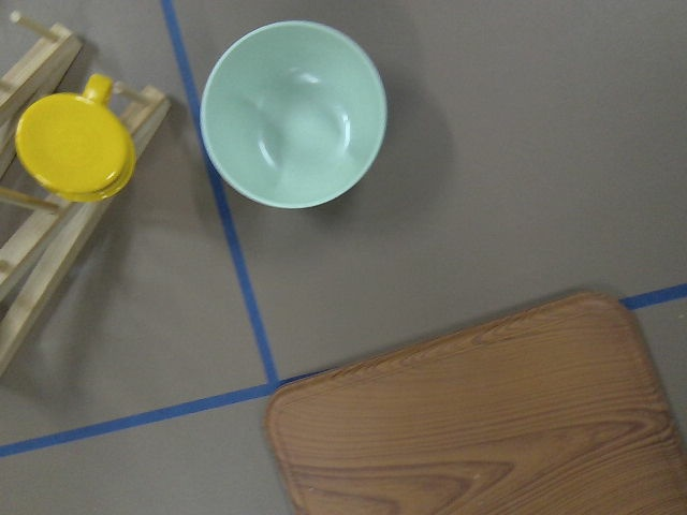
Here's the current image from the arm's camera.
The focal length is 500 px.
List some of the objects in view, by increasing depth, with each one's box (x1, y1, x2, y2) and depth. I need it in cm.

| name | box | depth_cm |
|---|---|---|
| yellow mug | [15, 74, 135, 202] | 28.5 |
| brown wooden tray | [266, 294, 687, 515] | 37.4 |
| mint green bowl | [201, 21, 386, 208] | 38.6 |
| wooden rack | [0, 12, 170, 376] | 40.4 |

